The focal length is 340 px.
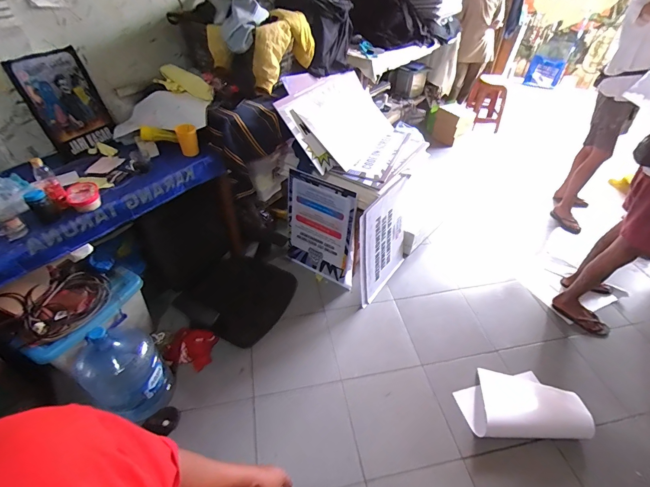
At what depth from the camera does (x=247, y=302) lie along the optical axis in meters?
1.72

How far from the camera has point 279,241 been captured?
2.11 m

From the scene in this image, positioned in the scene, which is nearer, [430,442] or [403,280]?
[430,442]

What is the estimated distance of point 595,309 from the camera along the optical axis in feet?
6.13

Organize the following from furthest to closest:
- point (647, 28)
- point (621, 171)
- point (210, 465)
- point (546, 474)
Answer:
point (621, 171)
point (647, 28)
point (546, 474)
point (210, 465)

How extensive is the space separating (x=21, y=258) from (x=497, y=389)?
1886mm

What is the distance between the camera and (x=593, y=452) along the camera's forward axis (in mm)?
1363

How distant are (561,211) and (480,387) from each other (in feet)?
5.05

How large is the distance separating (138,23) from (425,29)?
5.976 ft

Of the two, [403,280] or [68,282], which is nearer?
[68,282]

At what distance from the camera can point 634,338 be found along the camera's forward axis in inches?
67.55

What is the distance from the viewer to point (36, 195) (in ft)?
3.75

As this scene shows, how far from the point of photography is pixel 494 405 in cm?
146.7

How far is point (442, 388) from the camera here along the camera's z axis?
1554 millimetres

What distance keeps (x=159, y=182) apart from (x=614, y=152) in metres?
2.62

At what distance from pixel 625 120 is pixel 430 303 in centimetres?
159.9

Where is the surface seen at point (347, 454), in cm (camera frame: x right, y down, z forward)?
(9.0, 83.6, 135.1)

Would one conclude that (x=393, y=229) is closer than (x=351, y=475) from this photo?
No

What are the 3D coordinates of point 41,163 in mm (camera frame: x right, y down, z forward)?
(-934, -263, 1127)

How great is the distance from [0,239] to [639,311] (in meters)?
2.91

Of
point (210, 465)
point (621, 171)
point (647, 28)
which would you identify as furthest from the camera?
point (621, 171)

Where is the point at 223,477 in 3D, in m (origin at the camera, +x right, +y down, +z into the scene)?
(-0.151, 0.349, 0.509)

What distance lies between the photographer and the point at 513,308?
1.91 metres
